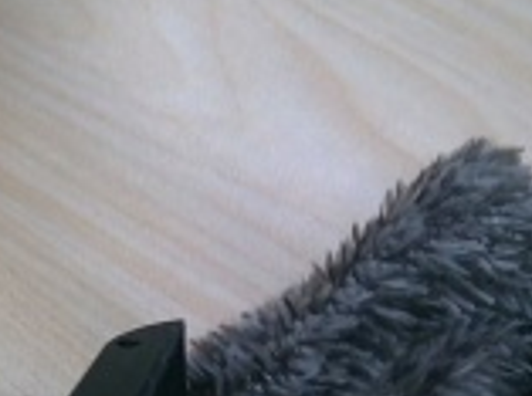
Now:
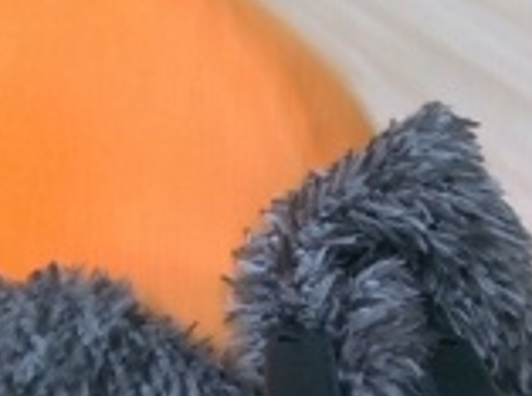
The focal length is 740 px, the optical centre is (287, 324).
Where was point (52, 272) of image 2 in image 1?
moved
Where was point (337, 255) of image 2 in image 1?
moved
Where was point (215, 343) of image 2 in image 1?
moved
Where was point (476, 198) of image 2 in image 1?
moved
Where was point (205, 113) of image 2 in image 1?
out of view
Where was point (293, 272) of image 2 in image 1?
moved
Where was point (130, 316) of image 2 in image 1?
moved
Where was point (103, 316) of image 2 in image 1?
moved
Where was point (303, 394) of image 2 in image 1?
on the gripper
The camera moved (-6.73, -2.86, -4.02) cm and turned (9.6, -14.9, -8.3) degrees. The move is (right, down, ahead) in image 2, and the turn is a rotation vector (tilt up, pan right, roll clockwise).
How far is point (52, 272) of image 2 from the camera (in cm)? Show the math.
Same point in image 1: it moved, so can't triangulate
Depth ≈ 12.9 cm
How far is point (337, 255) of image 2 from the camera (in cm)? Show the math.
Same point in image 1: it moved, so can't triangulate
Depth ≈ 11.4 cm
